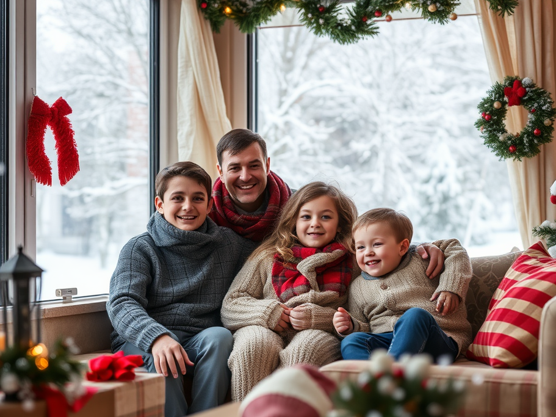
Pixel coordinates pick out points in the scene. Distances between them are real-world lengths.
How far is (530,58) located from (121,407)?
2422 millimetres

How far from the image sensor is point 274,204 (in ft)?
9.31

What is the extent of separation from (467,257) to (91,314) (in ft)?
4.98

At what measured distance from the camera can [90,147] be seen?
3080mm

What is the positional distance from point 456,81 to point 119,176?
1.81m

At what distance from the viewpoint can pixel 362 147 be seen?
3.65 meters

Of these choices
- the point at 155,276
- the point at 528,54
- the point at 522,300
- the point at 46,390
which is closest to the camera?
the point at 46,390

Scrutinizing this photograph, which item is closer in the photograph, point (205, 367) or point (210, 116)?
point (205, 367)

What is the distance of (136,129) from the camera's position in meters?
3.38

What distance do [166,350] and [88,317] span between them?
62cm

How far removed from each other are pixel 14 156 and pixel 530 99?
7.36 feet

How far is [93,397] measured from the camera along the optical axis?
172 centimetres

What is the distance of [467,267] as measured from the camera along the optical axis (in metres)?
2.40

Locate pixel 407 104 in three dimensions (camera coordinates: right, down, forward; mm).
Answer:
(702, -561, 3555)

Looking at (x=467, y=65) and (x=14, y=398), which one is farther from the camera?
(x=467, y=65)

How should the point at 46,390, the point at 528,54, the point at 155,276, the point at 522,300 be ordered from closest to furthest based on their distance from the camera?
the point at 46,390
the point at 522,300
the point at 155,276
the point at 528,54

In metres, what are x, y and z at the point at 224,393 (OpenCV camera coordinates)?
(-0.19, 0.64, 2.30)

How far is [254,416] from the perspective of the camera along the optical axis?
132cm

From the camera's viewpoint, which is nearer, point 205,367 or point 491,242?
point 205,367

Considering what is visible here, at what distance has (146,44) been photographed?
3441 millimetres

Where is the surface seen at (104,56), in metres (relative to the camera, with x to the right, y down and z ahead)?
(-0.83, -0.73, 3.17)

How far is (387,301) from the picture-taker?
7.73 feet

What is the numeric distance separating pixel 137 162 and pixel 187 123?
1.07 feet
